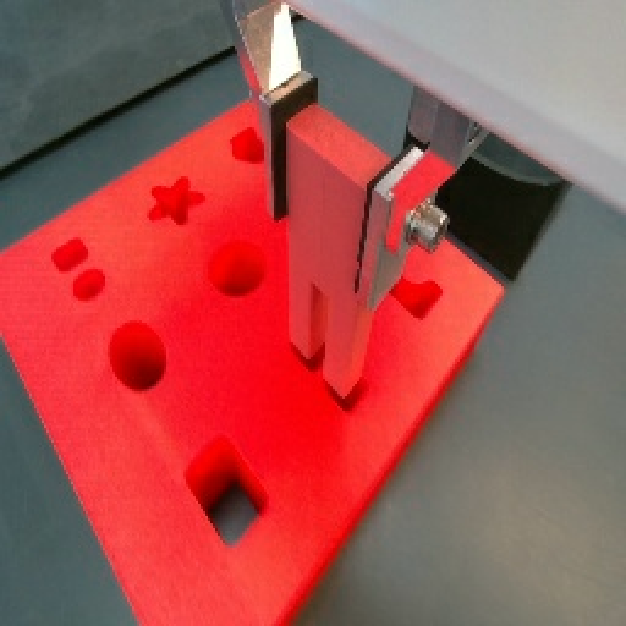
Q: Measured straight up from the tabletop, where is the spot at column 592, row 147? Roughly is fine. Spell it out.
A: Seven inches.
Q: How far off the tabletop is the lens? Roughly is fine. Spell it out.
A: Nine inches.
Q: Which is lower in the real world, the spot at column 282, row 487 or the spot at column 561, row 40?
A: The spot at column 282, row 487.
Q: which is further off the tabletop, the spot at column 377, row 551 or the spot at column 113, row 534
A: The spot at column 113, row 534.
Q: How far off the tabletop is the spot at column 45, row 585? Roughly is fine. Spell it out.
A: Zero inches.
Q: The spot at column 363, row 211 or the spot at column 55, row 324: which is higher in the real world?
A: The spot at column 363, row 211.
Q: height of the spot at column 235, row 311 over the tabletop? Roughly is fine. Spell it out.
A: Two inches.
